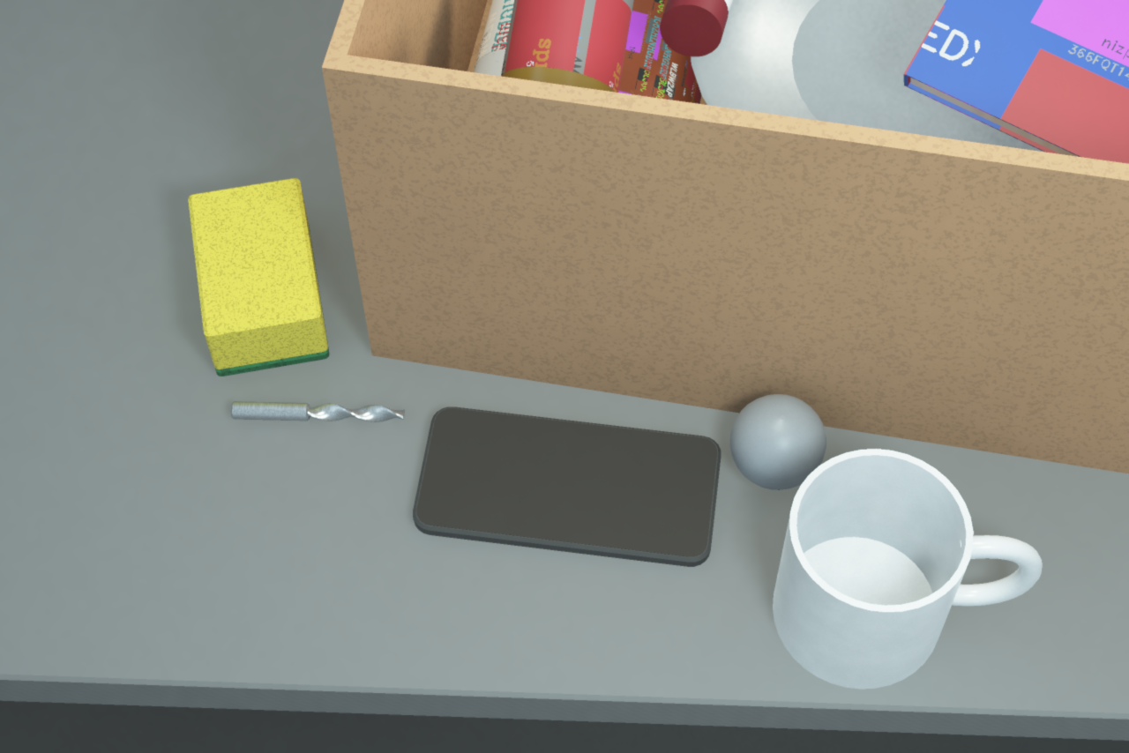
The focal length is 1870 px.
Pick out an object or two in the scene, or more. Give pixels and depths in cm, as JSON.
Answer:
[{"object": "ball", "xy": [777, 442], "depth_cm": 87.7}, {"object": "phone", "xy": [569, 486], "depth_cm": 90.5}]

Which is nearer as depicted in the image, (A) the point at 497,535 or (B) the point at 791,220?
(B) the point at 791,220

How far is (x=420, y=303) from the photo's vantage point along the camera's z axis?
90.6cm

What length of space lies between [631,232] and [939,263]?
134 mm

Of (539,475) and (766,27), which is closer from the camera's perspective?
(539,475)

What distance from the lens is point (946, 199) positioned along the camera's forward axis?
766mm

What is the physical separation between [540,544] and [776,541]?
0.113m

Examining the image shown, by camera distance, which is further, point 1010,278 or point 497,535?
point 497,535

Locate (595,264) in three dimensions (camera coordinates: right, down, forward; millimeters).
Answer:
(14, -51, 851)

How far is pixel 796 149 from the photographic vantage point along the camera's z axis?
2.482 feet

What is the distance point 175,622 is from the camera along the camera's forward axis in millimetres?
878

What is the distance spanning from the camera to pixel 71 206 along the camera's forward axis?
39.64 inches

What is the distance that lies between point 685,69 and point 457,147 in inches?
8.10

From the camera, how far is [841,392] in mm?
903

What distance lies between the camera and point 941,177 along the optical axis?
755 millimetres

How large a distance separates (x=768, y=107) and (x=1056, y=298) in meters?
0.201

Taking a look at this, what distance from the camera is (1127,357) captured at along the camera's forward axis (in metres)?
0.835

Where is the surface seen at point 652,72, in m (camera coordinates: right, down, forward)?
(0.044, -0.153, 0.944)
